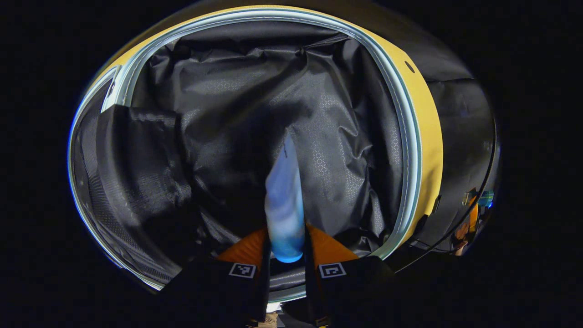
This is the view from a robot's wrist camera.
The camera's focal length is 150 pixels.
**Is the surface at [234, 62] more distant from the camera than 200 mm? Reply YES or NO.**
NO

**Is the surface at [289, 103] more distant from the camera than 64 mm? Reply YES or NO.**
YES

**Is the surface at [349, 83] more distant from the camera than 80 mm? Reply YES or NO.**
YES

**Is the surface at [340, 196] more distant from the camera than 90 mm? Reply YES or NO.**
YES

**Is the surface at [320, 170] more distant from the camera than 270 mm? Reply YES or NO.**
NO

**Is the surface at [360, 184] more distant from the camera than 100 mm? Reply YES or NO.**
YES

